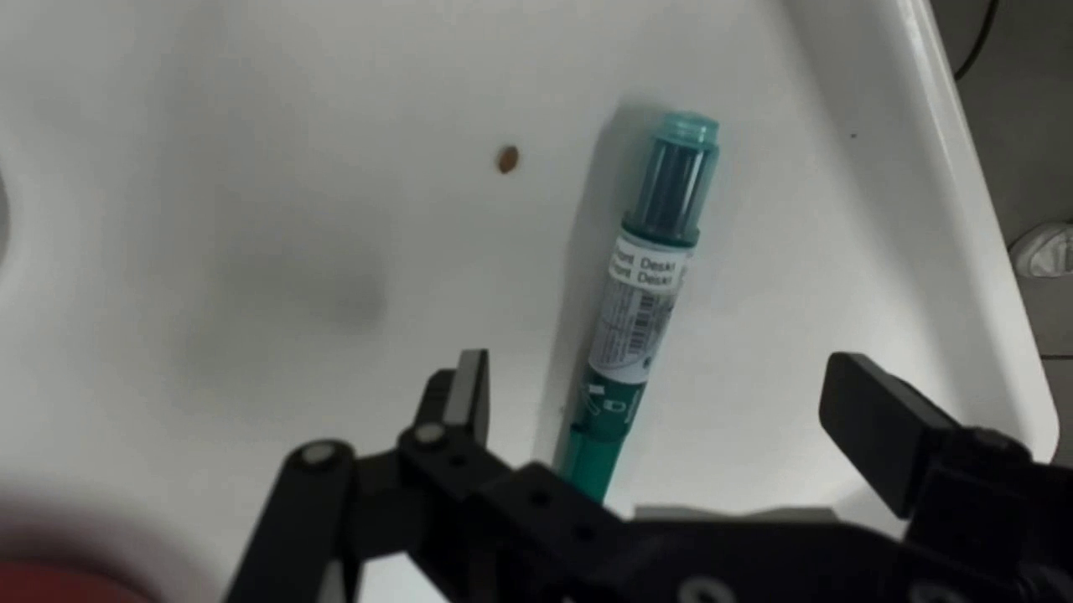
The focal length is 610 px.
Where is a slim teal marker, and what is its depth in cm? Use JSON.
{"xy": [657, 235], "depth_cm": 17.0}
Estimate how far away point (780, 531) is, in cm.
9.4
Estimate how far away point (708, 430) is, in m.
0.222
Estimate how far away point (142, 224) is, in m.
0.168
